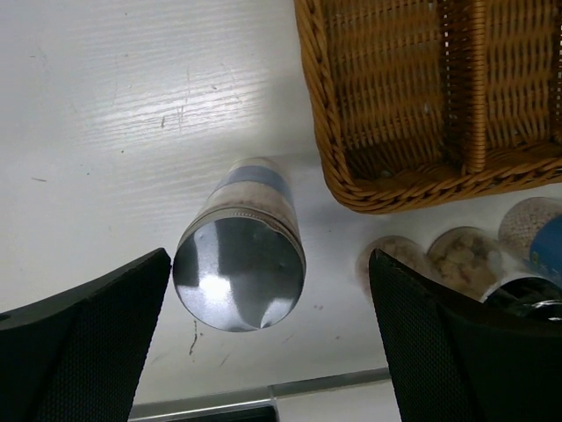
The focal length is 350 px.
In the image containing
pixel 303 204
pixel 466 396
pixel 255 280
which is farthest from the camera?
pixel 303 204

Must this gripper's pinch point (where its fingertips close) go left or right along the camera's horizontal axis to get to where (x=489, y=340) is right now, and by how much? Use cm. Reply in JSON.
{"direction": "right", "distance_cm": 4.3}

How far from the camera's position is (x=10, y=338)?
63mm

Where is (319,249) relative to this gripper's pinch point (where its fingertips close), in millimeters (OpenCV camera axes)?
(40, 14, 158)

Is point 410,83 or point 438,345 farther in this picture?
point 410,83

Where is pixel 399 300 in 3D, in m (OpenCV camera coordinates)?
(0.037, 0.026, 0.106)

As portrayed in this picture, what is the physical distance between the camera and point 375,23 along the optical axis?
24.8 cm

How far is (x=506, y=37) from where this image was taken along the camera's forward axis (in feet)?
0.820

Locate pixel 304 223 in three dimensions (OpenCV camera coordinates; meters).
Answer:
(0.020, 0.008, 0.299)

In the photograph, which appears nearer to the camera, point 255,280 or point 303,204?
point 255,280

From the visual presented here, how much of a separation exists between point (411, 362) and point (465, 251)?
224 millimetres

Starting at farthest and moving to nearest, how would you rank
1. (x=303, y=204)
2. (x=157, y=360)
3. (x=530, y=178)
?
(x=157, y=360) → (x=303, y=204) → (x=530, y=178)

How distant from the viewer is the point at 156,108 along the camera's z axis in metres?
0.267

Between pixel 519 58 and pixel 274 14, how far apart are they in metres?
0.185

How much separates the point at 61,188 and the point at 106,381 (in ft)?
0.791

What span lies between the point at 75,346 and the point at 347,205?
18.2cm

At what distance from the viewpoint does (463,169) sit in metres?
0.235

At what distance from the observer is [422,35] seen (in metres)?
0.250

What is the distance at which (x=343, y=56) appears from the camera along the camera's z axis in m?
0.253

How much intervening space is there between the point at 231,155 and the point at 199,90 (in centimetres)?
5.4

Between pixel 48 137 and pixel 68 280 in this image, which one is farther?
pixel 68 280

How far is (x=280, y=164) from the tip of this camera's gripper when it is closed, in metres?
0.145

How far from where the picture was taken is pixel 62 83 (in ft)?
0.853

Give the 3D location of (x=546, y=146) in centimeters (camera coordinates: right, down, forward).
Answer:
(20.2, -5.2, 25.9)

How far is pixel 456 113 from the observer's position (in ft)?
0.818

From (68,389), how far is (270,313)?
0.278 feet

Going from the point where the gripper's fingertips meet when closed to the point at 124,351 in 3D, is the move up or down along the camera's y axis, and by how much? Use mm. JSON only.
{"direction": "down", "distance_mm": 26}
